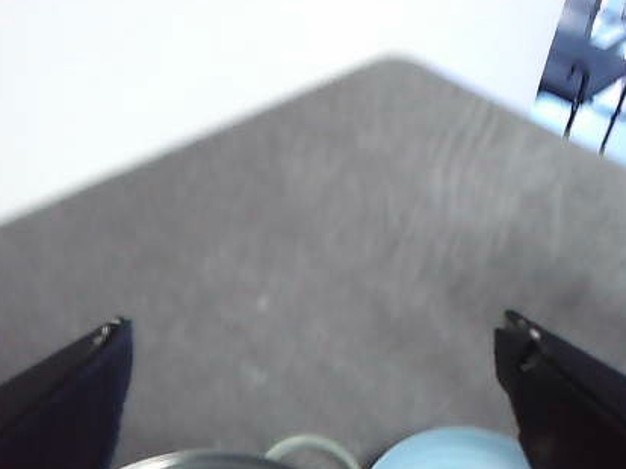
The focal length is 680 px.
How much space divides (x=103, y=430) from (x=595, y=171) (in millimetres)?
930

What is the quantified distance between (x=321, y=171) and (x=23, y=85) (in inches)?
14.47

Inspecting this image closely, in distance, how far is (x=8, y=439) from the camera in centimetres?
8.8

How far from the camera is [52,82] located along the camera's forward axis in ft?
2.38

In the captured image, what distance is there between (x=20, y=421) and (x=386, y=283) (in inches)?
26.26

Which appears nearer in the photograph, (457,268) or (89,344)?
(89,344)

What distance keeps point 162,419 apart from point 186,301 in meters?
0.14

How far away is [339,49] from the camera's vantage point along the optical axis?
41.40 inches

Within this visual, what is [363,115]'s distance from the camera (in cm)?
99.9

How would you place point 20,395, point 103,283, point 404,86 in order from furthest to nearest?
1. point 404,86
2. point 103,283
3. point 20,395

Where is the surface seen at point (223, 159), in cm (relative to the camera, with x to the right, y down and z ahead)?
(-11.7, -9.8, 89.1)

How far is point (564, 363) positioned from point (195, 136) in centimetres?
85.4

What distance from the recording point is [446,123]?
100.3cm

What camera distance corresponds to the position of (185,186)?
33.22 inches

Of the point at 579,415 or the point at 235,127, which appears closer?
the point at 579,415

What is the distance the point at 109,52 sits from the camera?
75.4cm

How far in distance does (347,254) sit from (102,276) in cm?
26.5

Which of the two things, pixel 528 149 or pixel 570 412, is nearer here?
pixel 570 412

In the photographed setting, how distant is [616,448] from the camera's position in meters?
0.09

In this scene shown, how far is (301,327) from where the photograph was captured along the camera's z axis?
0.69 metres

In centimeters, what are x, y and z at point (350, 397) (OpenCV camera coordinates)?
(3.4, 14.8, 63.6)

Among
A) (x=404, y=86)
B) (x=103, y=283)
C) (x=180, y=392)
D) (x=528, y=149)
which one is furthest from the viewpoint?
(x=404, y=86)

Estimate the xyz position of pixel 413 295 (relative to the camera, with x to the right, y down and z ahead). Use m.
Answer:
(0.108, 0.066, 0.739)
